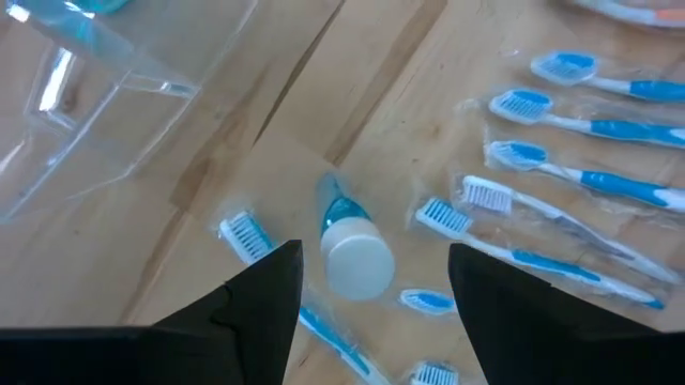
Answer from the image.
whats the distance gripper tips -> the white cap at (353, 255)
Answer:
0.009 meters
